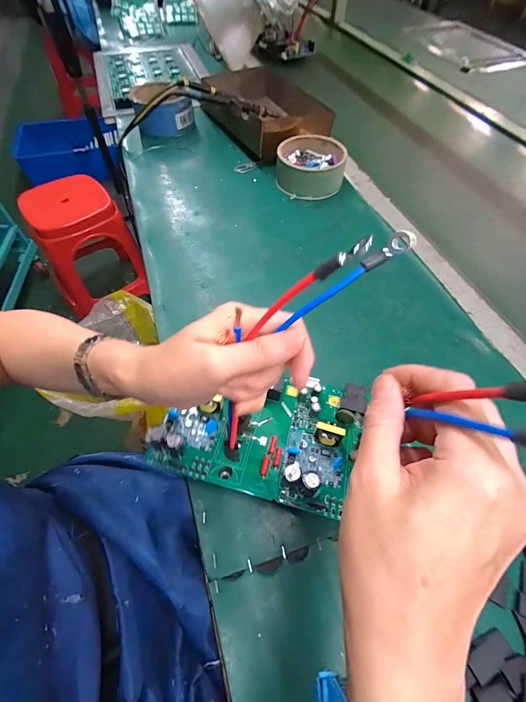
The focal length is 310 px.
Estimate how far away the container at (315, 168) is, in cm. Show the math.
Edge pixels: (275, 166), (345, 165)
True size ≈ 12.8 cm
Size in the image = √((345 - 275)² + (166 - 165)²) = 70 px
Distance from the camera = focal length × true size / size in the image = 310 × 12.8 / 70 = 56.7 cm
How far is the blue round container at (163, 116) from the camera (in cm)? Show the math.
Edge pixels: (133, 109), (193, 109)
True size ≈ 12.8 cm
Size in the image = 193 - 133 = 60 px
Distance from the camera = focal length × true size / size in the image = 310 × 12.8 / 60 = 66.1 cm
